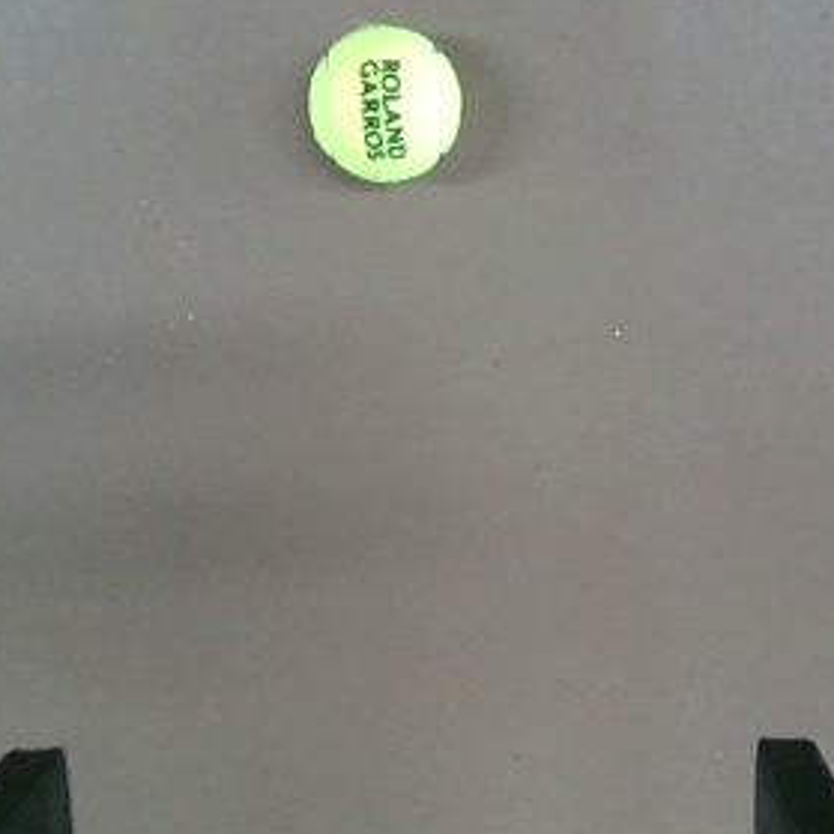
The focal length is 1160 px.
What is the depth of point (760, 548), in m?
0.594
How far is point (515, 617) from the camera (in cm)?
60.6
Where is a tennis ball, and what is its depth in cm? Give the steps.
Pixel: (387, 103)
Opposite edges: (384, 25), (384, 180)
Size in the image = 180 - 25 = 155 px
True size: about 6.7 cm
Depth = focal length * true size / size in the image = 1160 * 6.7 / 155 = 50.1 cm
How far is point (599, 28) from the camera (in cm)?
54.2
